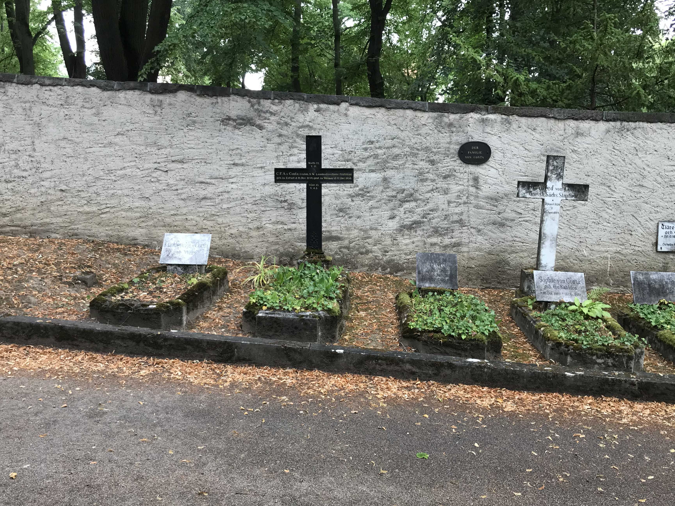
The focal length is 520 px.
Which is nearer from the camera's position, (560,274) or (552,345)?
(552,345)

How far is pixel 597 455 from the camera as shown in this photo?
11.3 feet

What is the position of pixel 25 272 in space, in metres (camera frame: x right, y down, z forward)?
(-3.60, 0.22, 5.98)

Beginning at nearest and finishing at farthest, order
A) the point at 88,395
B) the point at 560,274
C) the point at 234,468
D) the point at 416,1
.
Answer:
the point at 234,468
the point at 88,395
the point at 560,274
the point at 416,1

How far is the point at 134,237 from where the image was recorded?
730 cm

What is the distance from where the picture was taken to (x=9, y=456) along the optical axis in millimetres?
3078

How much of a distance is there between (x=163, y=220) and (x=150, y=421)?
415 cm

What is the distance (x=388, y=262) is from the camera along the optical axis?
7.32m

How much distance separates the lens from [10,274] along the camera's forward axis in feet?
19.2

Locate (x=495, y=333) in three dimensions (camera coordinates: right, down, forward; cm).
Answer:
(148, 76, 485)

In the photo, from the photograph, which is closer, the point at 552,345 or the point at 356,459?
the point at 356,459

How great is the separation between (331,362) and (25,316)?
3.00m

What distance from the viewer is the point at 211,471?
10.00 feet

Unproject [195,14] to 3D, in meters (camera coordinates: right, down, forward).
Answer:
(-2.00, -3.38, 7.30)

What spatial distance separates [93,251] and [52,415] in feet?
12.3

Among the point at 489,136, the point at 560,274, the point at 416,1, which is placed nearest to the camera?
the point at 560,274

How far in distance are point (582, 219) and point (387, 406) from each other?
4494mm

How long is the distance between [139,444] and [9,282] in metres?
3.46

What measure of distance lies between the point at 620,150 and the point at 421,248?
294cm

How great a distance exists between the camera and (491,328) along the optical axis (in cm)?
490

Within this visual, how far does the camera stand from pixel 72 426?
11.4 feet

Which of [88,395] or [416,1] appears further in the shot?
[416,1]

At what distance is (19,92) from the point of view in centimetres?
695
